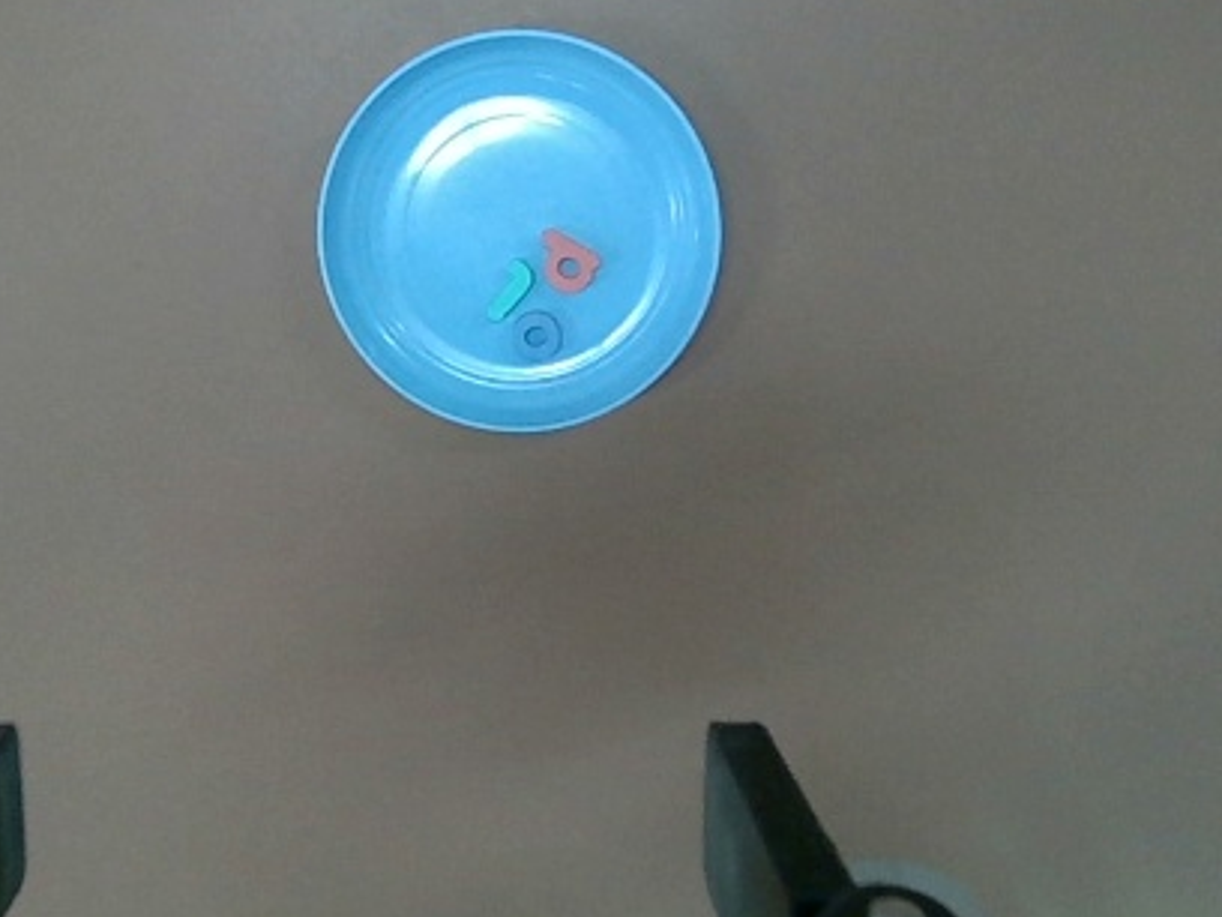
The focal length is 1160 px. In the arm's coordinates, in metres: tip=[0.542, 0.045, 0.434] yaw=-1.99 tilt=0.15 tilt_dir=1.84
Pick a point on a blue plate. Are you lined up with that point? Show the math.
Blue plate: at (522, 229)
Where the gripper would land: (522, 271)
Error right in the picture ≈ 0.000 m
Error up in the picture ≈ 0.021 m
Picture right, in the arm's axes = (cos(yaw), sin(yaw)) = (cos(-1.99), sin(-1.99)) = (-0.407, -0.913)
Picture up, in the arm's axes = (-sin(yaw), cos(yaw)) = (0.913, -0.407)
Move = error right * picture right + error up * picture up = 0.000 * (-0.407, -0.913) + 0.021 * (0.913, -0.407) = (0.019, -0.009) m
Goal = tip + move = (0.542, 0.045) + (0.019, -0.009) = (0.561, 0.036) m
Length of the move = sqrt(0.019^2 + (-0.009)^2) = 0.021 m
Lined up (within 0.02 m)? 0.021 >= 0.02, so no
